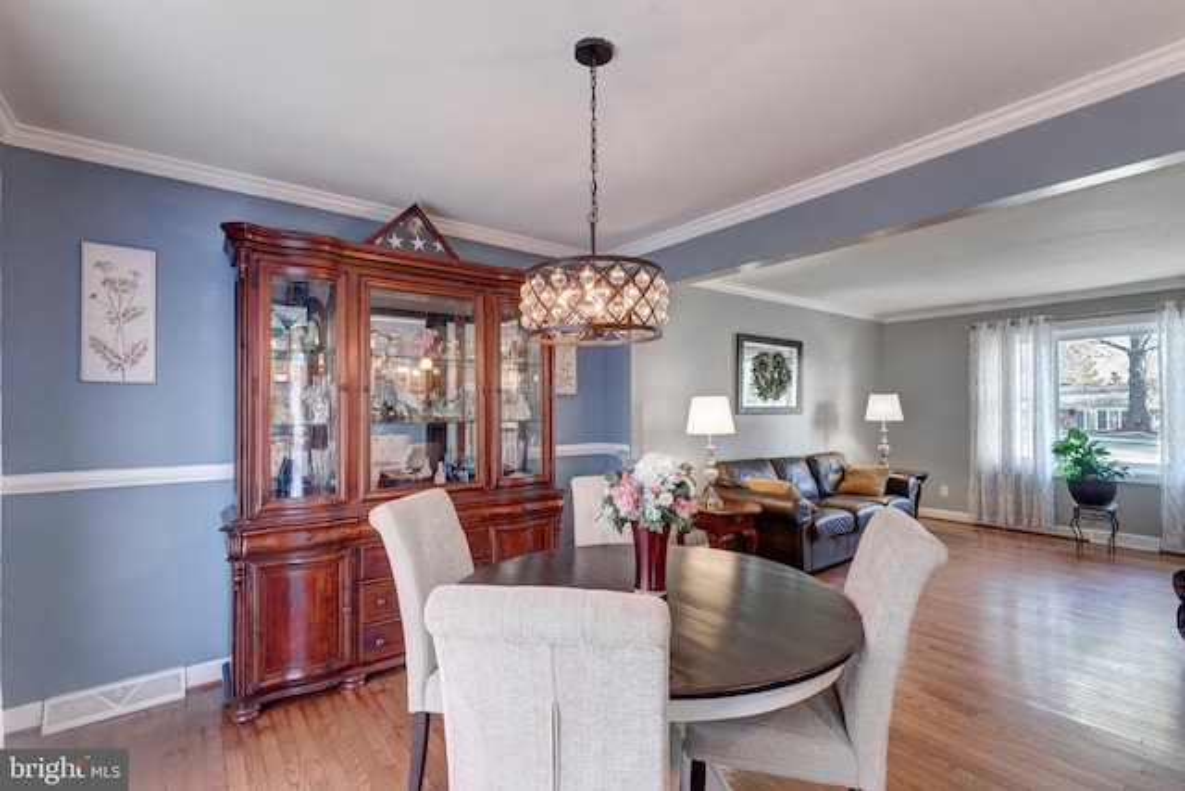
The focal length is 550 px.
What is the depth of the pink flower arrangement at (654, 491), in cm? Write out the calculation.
Edges: (603, 491), (697, 491)
Actual size ~ 28.2 cm
Apparent size = 697 - 603 = 94 px
Depth = focal length * actual size / apparent size = 550 * 28.2 / 94 = 165.0 cm
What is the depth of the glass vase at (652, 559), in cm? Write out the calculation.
Edges: (650, 528), (647, 593)
Actual size ~ 20.3 cm
Apparent size = sqrt((650 - 647)**2 + (593 - 528)**2) = 65 px
Depth = focal length * actual size / apparent size = 550 * 20.3 / 65 = 171.8 cm
